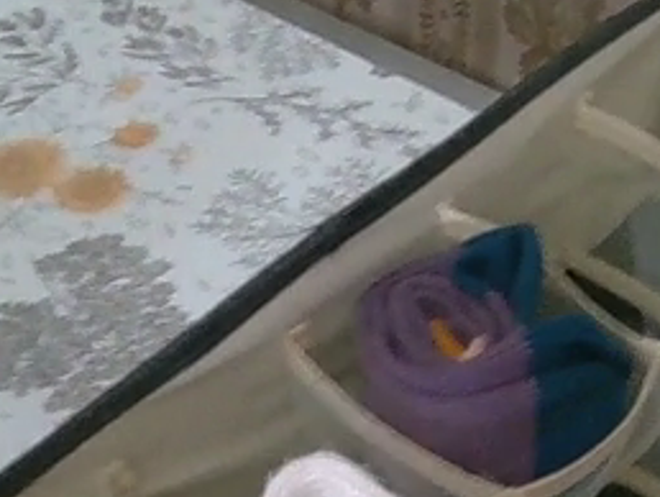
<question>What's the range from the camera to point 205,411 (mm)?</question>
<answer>about 262 mm</answer>
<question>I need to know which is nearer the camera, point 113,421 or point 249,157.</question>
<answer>point 113,421</answer>
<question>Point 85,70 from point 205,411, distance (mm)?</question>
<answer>about 302 mm</answer>
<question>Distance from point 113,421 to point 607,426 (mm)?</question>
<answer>about 129 mm</answer>
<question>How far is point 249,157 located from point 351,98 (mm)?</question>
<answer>about 59 mm</answer>
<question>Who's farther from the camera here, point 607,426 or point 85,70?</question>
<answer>point 85,70</answer>
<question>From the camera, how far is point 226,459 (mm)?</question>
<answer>about 277 mm</answer>
